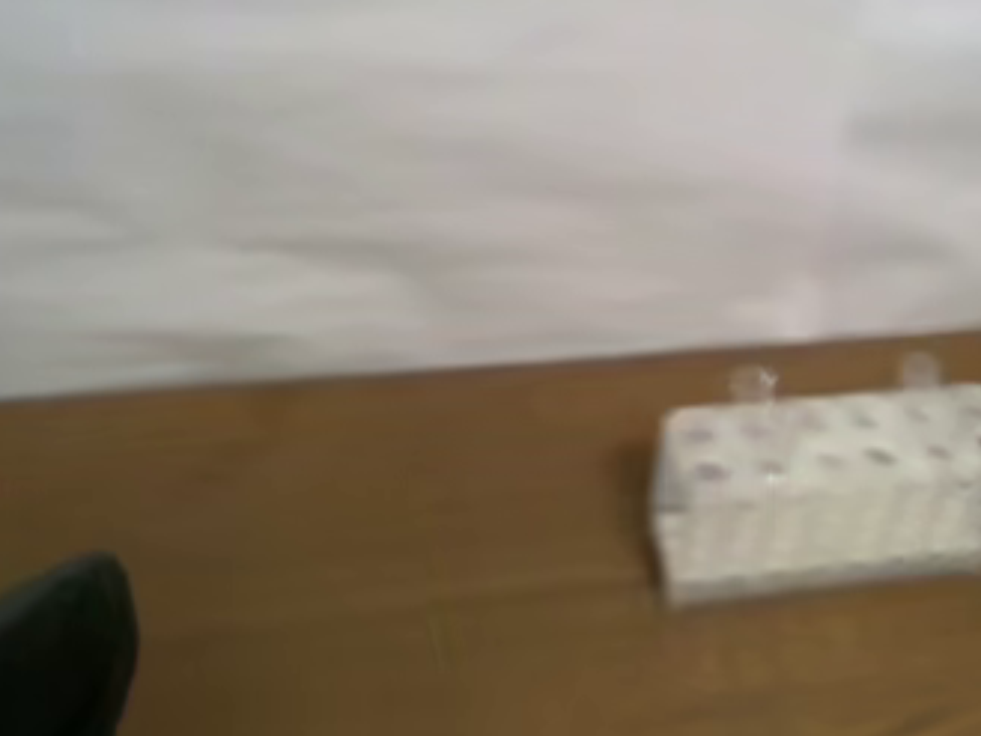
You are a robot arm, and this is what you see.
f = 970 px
the rack at pixel (845, 496) lateral side:
right
the rack at pixel (845, 496) camera distance (cm):
46.7
